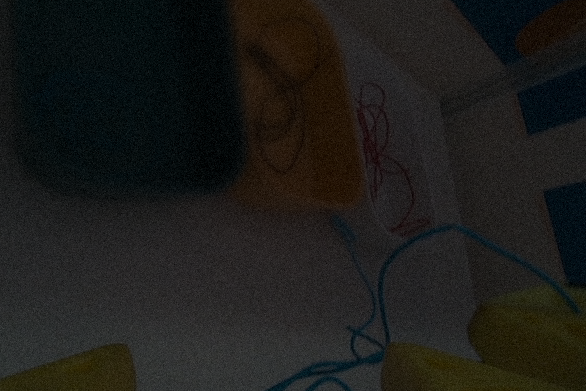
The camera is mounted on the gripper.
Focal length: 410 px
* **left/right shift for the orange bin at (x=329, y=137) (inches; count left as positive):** -3.3
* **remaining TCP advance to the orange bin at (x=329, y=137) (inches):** 15.3
